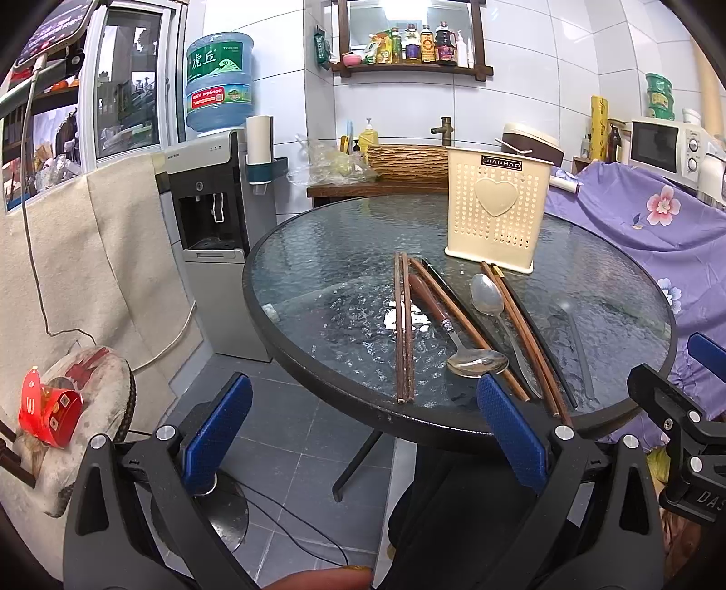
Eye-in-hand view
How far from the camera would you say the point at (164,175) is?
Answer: 0.770 m
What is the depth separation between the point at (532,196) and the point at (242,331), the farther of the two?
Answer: 0.801 m
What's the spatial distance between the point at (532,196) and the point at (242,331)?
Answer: 1.108 m
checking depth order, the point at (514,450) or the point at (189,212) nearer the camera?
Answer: the point at (514,450)
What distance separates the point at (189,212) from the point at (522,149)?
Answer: 1.356 m
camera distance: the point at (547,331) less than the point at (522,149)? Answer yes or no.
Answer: yes
